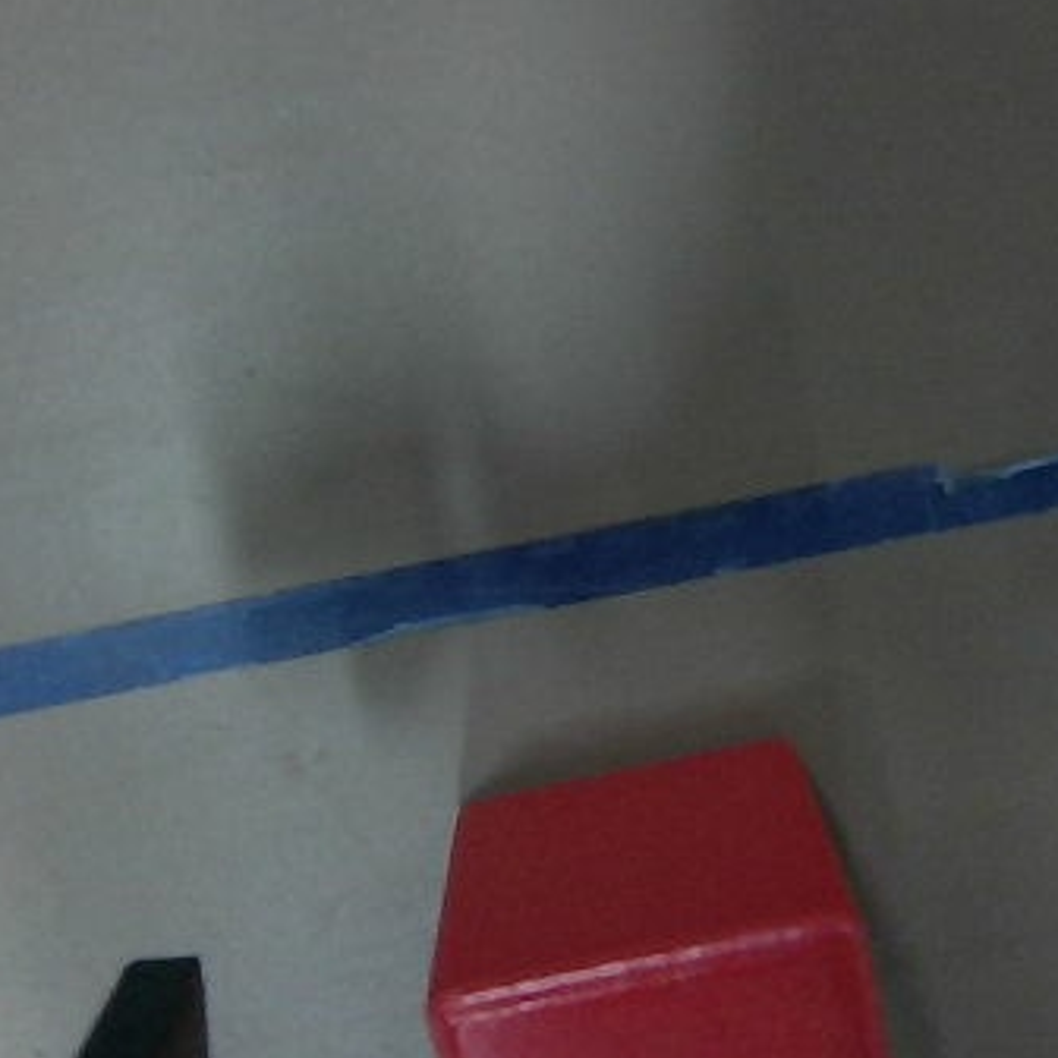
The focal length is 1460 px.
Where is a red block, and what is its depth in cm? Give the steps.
Pixel: (656, 1018)
Edges: (437, 1055), (870, 969)
Apparent size = sqrt((870 - 437)**2 + (1055 - 969)**2) = 441 px
Actual size ~ 5.0 cm
Distance from the camera = focal length * actual size / apparent size = 1460 * 5.0 / 441 = 16.6 cm
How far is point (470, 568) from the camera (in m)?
0.199
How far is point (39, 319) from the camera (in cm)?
19.3
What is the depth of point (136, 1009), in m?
0.134
